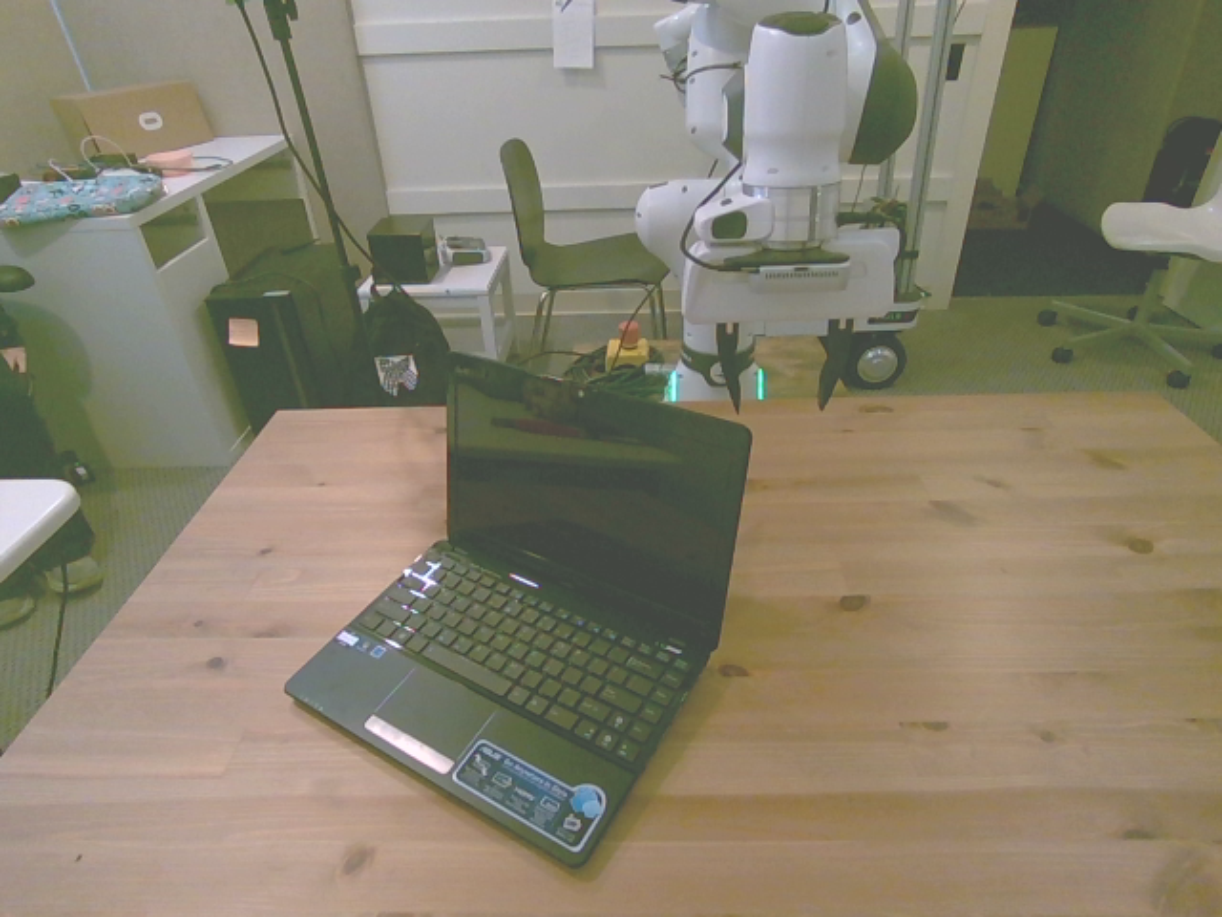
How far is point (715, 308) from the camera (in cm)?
70.6
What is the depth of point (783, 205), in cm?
63.7
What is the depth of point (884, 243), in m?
0.672
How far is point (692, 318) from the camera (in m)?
0.711
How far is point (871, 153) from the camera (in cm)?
70.5
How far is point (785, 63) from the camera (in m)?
0.591
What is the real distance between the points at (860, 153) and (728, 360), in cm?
22.7
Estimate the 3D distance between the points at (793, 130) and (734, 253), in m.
0.110
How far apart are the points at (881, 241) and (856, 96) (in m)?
0.132
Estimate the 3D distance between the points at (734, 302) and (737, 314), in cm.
1.2
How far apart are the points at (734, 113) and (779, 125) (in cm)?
7.3
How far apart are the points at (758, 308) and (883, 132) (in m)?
0.192
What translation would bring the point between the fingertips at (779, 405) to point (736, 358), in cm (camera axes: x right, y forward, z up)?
-5.1, -3.3, 4.5
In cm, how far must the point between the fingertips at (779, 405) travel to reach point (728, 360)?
7.9
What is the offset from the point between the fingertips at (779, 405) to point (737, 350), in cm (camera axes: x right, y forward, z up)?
-4.9, -3.7, 5.1
